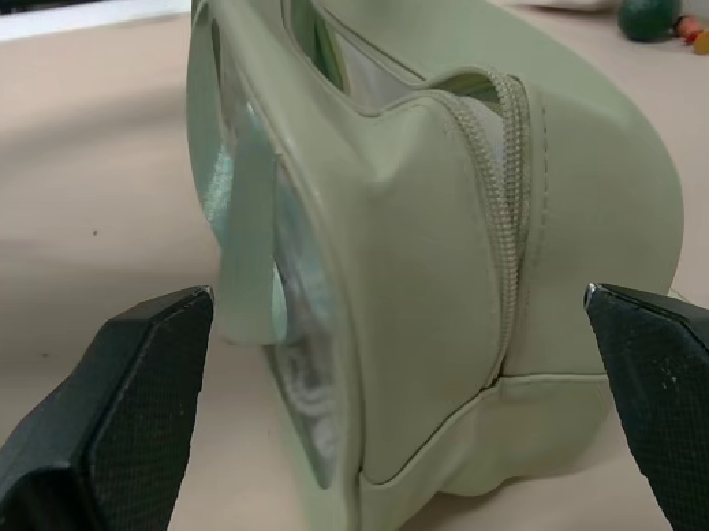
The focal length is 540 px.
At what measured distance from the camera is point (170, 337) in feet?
0.26

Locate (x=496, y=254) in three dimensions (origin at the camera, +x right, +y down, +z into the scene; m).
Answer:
(0.034, -0.003, 0.130)

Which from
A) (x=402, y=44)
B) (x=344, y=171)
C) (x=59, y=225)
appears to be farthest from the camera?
(x=59, y=225)

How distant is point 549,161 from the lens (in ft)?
0.42

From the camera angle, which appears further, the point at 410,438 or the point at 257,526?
the point at 257,526

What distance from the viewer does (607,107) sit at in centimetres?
13.1

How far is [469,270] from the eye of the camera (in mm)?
130

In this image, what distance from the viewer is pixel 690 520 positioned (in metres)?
0.07

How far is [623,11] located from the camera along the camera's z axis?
0.54 m

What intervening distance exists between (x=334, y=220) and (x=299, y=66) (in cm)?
4.4

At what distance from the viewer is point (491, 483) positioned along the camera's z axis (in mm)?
184

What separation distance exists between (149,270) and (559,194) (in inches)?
9.36

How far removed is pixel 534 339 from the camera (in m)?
0.14

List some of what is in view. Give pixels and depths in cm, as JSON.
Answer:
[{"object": "zipper track", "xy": [510, 193], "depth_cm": 12.8}]

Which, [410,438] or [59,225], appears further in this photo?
[59,225]

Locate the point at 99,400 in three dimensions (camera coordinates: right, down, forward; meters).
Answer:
(-0.030, 0.016, 0.063)

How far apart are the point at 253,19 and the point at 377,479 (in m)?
0.13
